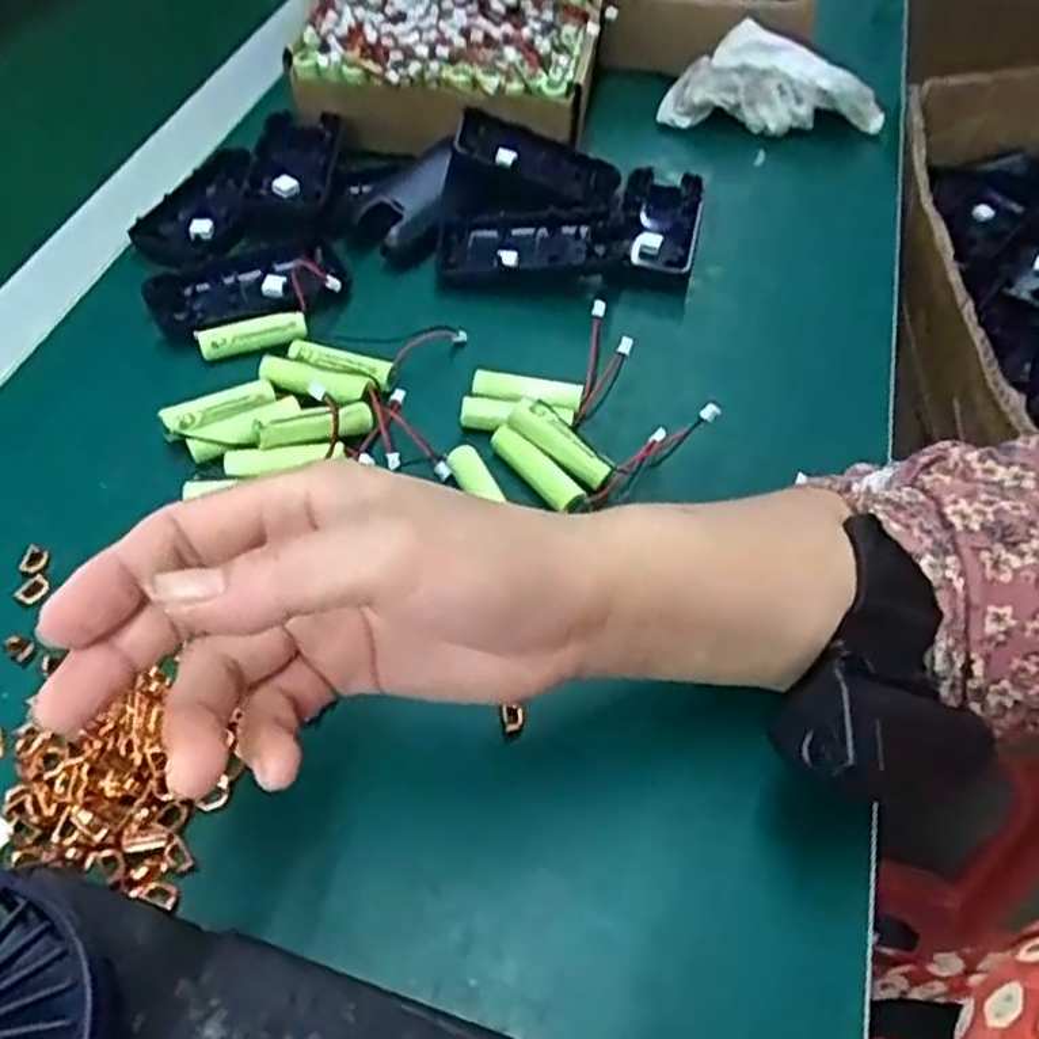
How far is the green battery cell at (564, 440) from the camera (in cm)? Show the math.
Opposite edges: (514, 405), (607, 480)
Real size ≈ 5.2 cm
Apparent size = sqrt((607 - 514)^2 + (480 - 405)^2) = 119 px
Focal length ≈ 920 px
Depth = focal length * real size / apparent size = 920 * 5.2 / 119 = 40.2 cm
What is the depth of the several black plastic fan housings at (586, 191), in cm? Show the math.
Opposite edges: (445, 222), (700, 220)
Real size ≈ 13.1 cm
Apparent size = sqrt((700 - 445)^2 + (222 - 220)^2) = 255 px
Depth = focal length * real size / apparent size = 920 * 13.1 / 255 = 47.3 cm
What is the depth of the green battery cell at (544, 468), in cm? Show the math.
Opposite edges: (496, 429), (578, 510)
Real size ≈ 5.0 cm
Apparent size = sqrt((578 - 496)^2 + (510 - 429)^2) = 115 px
Depth = focal length * real size / apparent size = 920 * 5.0 / 115 = 40.0 cm
